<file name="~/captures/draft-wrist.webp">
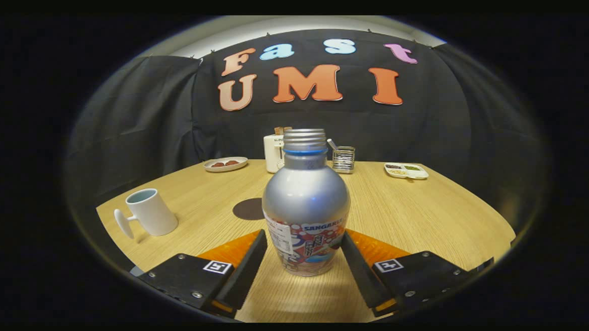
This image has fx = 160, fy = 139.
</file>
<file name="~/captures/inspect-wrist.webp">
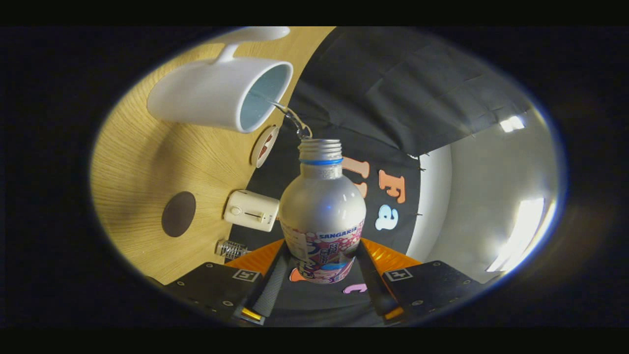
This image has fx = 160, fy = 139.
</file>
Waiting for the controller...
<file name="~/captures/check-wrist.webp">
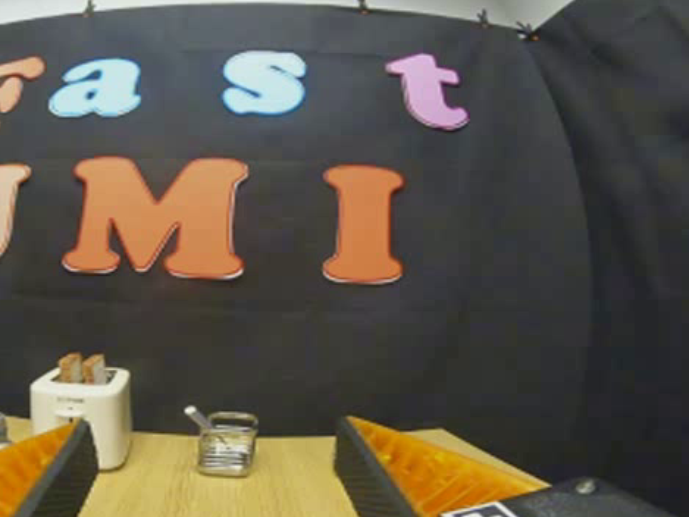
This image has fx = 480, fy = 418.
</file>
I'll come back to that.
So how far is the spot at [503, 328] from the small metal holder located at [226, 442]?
0.647m
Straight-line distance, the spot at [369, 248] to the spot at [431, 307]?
0.187m
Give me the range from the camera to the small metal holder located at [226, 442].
0.612m
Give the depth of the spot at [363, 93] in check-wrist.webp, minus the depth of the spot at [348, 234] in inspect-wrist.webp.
0.893m
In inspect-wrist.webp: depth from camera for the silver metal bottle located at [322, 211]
0.096m
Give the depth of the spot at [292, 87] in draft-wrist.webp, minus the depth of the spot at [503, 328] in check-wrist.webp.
-0.206m
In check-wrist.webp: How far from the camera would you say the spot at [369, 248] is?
0.960m
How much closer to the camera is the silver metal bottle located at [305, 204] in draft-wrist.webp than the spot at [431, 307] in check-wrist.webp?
0.868m
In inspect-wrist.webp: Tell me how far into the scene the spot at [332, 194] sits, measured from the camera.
0.098m
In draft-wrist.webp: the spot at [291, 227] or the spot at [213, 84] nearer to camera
the spot at [291, 227]
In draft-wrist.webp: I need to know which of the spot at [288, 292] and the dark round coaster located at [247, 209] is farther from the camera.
the dark round coaster located at [247, 209]
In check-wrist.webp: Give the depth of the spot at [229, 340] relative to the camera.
0.892m
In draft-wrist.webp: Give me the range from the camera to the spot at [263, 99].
0.861m
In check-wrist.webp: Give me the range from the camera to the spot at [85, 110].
0.881m
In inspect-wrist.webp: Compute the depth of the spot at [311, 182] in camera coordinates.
0.102m
